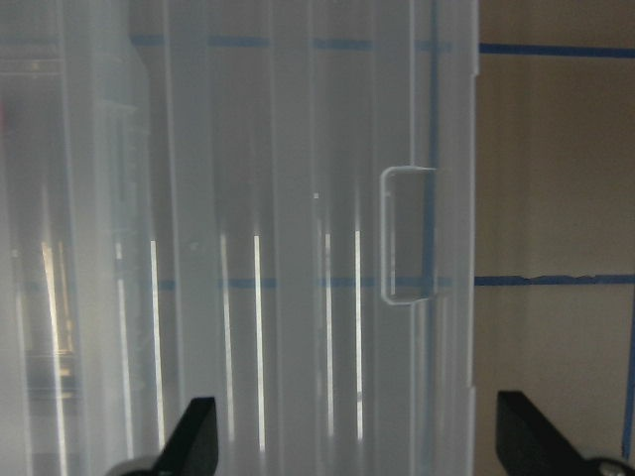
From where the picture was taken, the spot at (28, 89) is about 17.0in away.
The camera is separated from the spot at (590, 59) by 18.8in.
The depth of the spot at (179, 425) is 5.0in.
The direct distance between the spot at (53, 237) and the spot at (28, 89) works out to 5.6in.
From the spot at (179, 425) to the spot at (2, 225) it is 16.4in.
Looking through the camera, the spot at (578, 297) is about 19.7in away.
